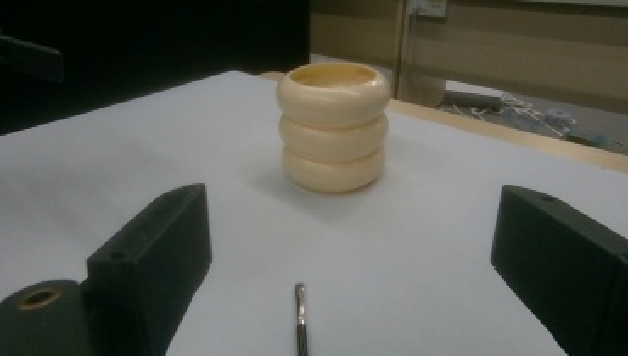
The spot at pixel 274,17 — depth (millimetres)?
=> about 1156 mm
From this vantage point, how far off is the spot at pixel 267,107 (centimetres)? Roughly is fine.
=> about 54 cm
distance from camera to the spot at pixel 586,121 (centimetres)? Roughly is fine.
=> about 201 cm
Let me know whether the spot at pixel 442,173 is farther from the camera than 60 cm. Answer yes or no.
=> no
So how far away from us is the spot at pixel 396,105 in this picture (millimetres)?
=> about 595 mm
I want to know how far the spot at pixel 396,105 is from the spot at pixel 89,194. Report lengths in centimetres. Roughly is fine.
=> about 44 cm
